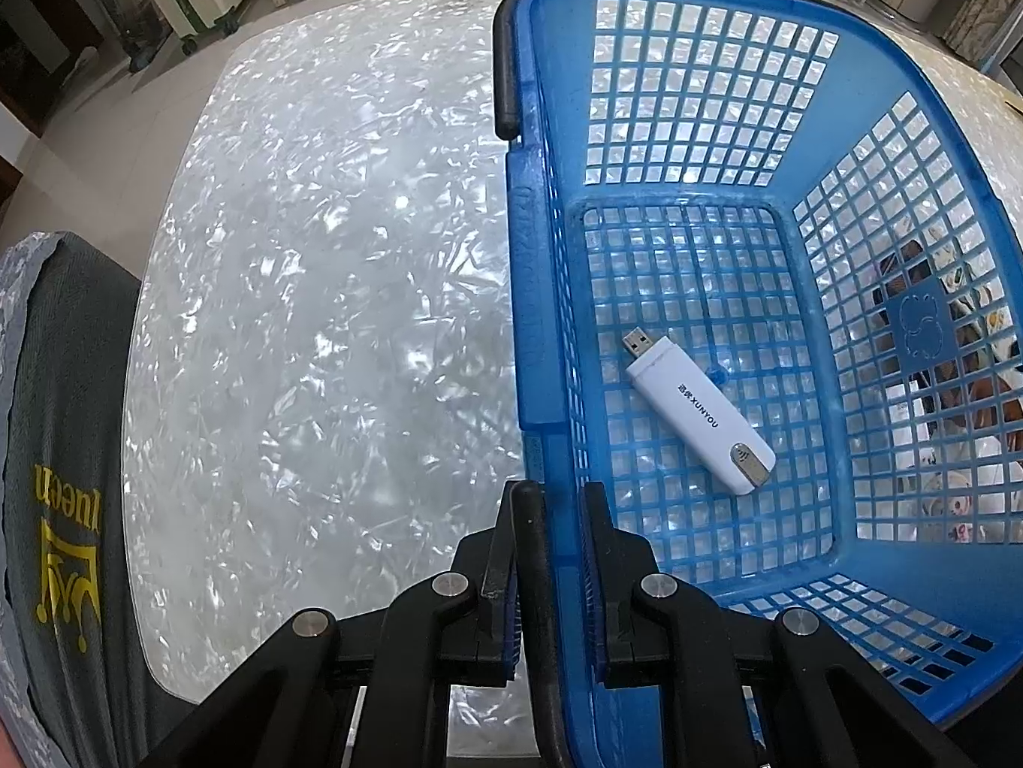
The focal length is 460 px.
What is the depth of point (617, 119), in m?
0.188
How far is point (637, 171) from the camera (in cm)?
22.3
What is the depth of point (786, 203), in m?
0.234
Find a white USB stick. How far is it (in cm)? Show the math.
Location: (680, 392)
Endpoints: (673, 428), (717, 388)
Span in the image = √((717 - 673)² + (428 - 388)²) = 59 px
Physical span ≈ 2.7 cm
Distance = focal length × physical span / span in the image = 460 × 2.7 / 59 = 21.1 cm
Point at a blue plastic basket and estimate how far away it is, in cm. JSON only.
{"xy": [734, 172], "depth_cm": 22.4}
